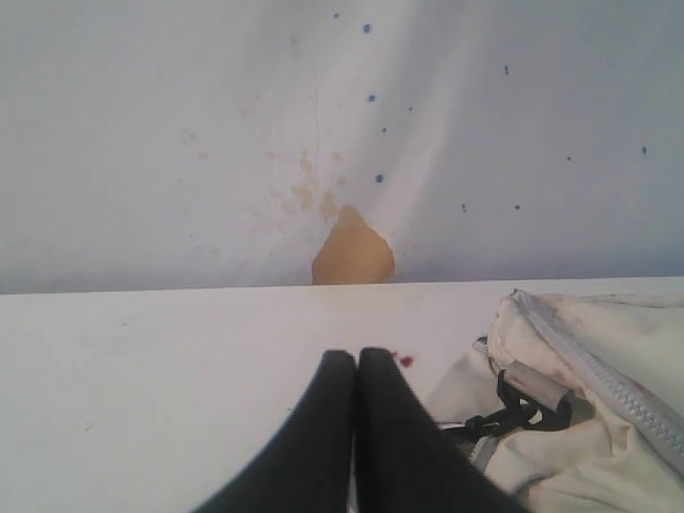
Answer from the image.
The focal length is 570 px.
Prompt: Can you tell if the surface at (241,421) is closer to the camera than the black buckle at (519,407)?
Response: no

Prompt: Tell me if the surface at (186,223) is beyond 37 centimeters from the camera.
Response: yes

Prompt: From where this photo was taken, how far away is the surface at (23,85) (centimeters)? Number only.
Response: 67.7

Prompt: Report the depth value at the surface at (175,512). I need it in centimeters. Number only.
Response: 39.8

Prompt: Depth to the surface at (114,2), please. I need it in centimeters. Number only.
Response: 64.1

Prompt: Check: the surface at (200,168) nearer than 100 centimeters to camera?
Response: yes

